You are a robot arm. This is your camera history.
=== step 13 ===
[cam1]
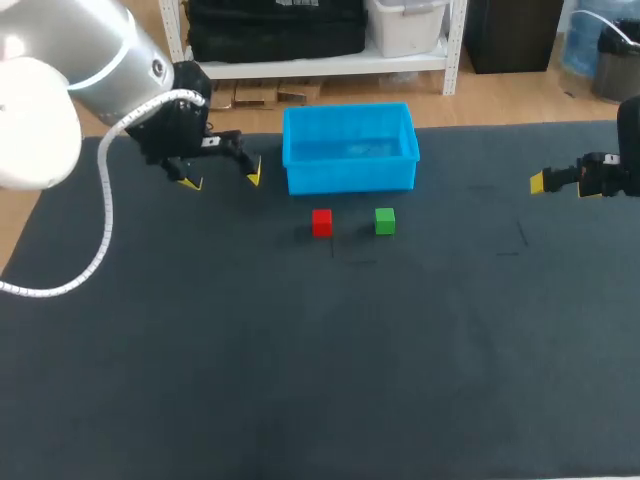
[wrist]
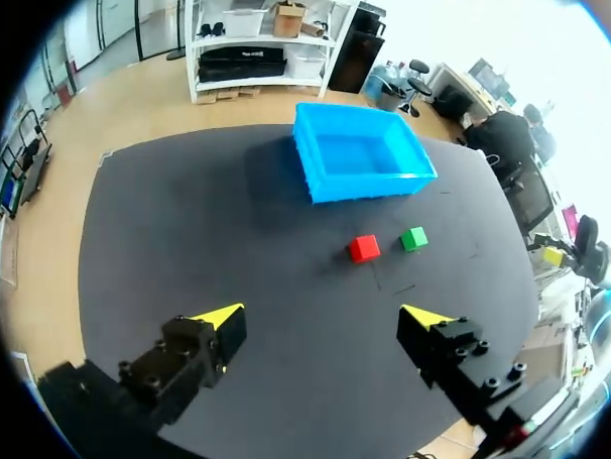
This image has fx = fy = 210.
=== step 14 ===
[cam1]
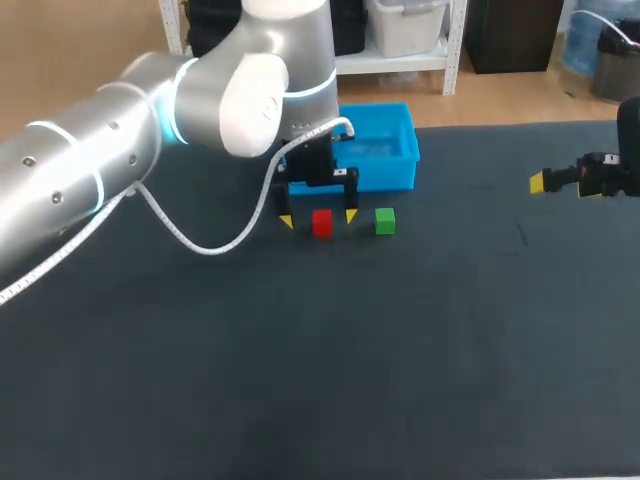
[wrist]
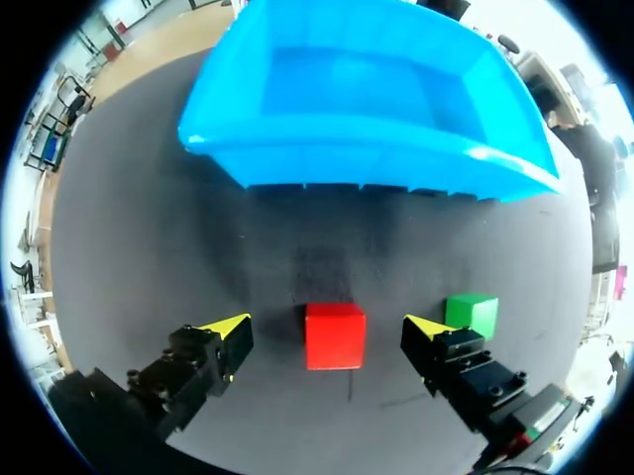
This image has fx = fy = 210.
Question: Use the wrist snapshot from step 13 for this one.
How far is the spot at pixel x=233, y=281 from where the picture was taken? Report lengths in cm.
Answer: 25.6

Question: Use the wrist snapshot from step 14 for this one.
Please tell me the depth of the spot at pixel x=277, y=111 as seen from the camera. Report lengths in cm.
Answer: 12.2

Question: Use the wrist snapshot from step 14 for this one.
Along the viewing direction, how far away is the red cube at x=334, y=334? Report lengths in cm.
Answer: 9.3

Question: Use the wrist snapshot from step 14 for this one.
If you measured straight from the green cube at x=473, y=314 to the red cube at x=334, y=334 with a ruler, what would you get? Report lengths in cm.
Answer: 8.6

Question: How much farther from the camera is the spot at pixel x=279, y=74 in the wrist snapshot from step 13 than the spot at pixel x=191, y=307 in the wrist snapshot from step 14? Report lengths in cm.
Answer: 127.5

